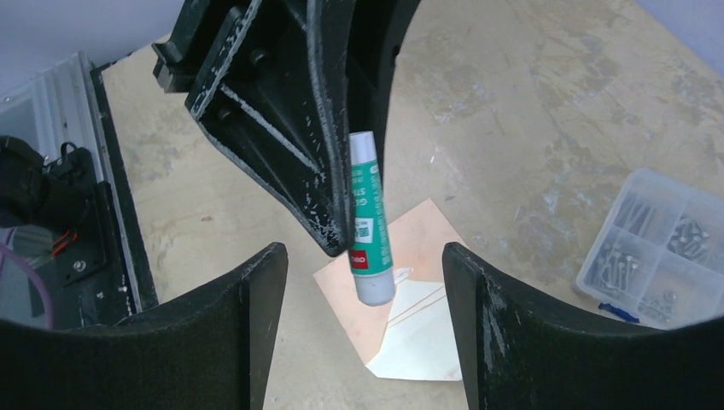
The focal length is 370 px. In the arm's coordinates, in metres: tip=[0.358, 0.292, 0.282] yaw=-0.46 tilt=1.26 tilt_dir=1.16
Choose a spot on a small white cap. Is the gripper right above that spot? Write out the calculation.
Small white cap: at (376, 286)
Going straight down, the gripper lands at: (369, 283)
Offset right in the image ≈ 0.002 m
Offset up in the image ≈ -0.001 m
Image right, in the arm's axes = (cos(yaw), sin(yaw)) = (cos(-0.46), sin(-0.46)) = (0.896, -0.444)
Image up, in the arm's axes = (-sin(yaw), cos(yaw)) = (0.444, 0.896)
Move = offset right * image right + offset up * image up = 0.002 * (0.896, -0.444) + (-0.001) * (0.444, 0.896) = (0.001, -0.002) m
New position = tip + move = (0.358, 0.292) + (0.001, -0.002) = (0.359, 0.290) m
Distance to move = sqrt(0.001^2 + (-0.002)^2) = 0.002 m
Lined up (within 0.02 m)? 0.002 < 0.02, so yes
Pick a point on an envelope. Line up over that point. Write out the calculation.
Envelope: at (400, 336)
Going straight down, the gripper lands at: (369, 283)
Offset right in the image ≈ -0.010 m (as if seen from straight overhead; perspective puts the point's pixel right of the landing spot)
Offset up in the image ≈ 0.005 m (as if seen from straight overhead; perspective puts the point's pixel below the landing spot)
Image right, in the arm's axes = (cos(yaw), sin(yaw)) = (cos(-0.46), sin(-0.46)) = (0.896, -0.444)
Image up, in the arm's axes = (-sin(yaw), cos(yaw)) = (0.444, 0.896)
Move = offset right * image right + offset up * image up = -0.010 * (0.896, -0.444) + 0.005 * (0.444, 0.896) = (-0.007, 0.009) m
New position = tip + move = (0.358, 0.292) + (-0.007, 0.009) = (0.351, 0.301) m
Distance to move = sqrt((-0.007)^2 + 0.009^2) = 0.011 m
Lined up already (within 0.02 m)? 0.011 < 0.02, so yes
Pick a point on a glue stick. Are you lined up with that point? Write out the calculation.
Glue stick: at (370, 252)
Going straight down, the gripper lands at: (369, 283)
Offset right in the image ≈ 0.001 m
Offset up in the image ≈ 0.011 m
Image right, in the arm's axes = (cos(yaw), sin(yaw)) = (cos(-0.46), sin(-0.46)) = (0.896, -0.444)
Image up, in the arm's axes = (-sin(yaw), cos(yaw)) = (0.444, 0.896)
Move = offset right * image right + offset up * image up = 0.001 * (0.896, -0.444) + 0.011 * (0.444, 0.896) = (0.006, 0.009) m
New position = tip + move = (0.358, 0.292) + (0.006, 0.009) = (0.364, 0.301) m
Distance to move = sqrt(0.006^2 + 0.009^2) = 0.011 m
Lined up (within 0.02 m)? 0.011 < 0.02, so yes
